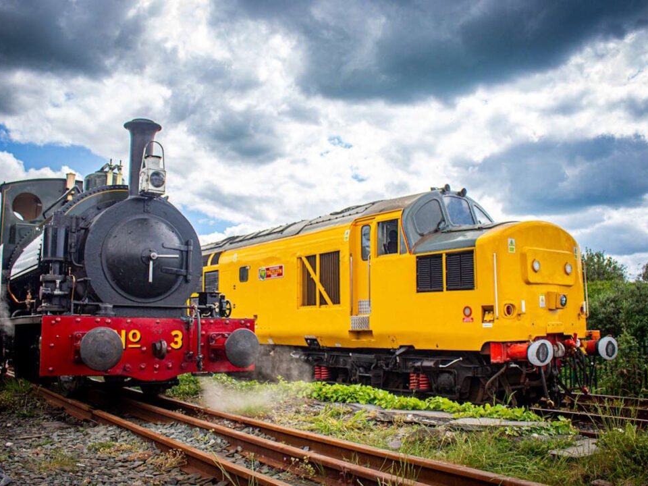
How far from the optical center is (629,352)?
33.5 feet

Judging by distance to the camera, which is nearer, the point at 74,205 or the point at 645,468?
the point at 645,468

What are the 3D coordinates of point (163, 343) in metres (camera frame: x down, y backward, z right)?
(1.24, -7.04, -1.97)

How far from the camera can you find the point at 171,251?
7.97 m

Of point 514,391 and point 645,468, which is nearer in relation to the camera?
point 645,468

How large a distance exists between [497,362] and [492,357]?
161 millimetres

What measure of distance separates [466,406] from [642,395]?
4.65 meters

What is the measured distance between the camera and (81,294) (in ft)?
24.3

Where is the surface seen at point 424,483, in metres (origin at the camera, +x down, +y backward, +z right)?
(1.68, -4.03, 0.70)

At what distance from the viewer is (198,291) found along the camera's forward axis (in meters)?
8.50

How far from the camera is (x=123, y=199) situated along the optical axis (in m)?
8.27

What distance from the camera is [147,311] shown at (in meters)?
7.84

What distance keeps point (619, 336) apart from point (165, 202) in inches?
335

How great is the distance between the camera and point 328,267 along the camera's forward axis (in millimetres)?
10017

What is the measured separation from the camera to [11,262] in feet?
31.6

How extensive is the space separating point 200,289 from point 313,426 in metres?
3.14

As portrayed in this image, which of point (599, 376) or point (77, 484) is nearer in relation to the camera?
point (77, 484)

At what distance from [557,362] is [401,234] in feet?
9.53

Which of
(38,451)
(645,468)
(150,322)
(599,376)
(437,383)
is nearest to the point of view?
(645,468)

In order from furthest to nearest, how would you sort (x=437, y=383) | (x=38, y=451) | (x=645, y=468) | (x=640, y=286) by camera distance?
(x=640, y=286) > (x=437, y=383) > (x=38, y=451) > (x=645, y=468)

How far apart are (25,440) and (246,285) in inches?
263

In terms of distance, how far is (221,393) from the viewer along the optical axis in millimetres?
8608

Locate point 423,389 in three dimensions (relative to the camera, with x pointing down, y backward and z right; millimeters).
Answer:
(2163, -8548, 1472)
